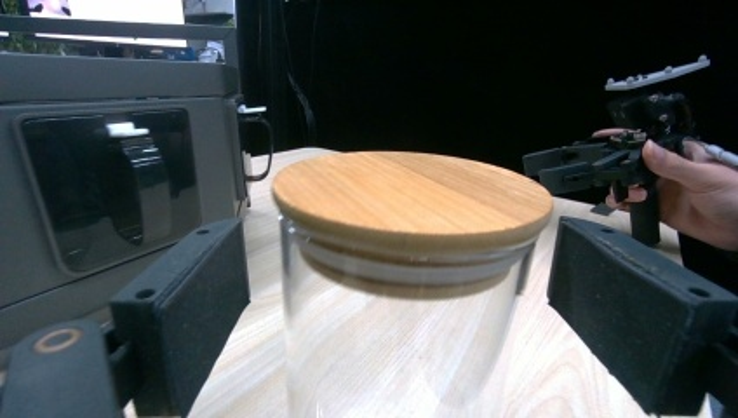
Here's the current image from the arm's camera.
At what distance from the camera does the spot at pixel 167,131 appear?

8.8 inches.

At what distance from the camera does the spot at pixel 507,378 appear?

8.0 inches.

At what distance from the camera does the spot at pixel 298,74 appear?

58.1 inches.

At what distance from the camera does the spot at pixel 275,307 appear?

10.6 inches.

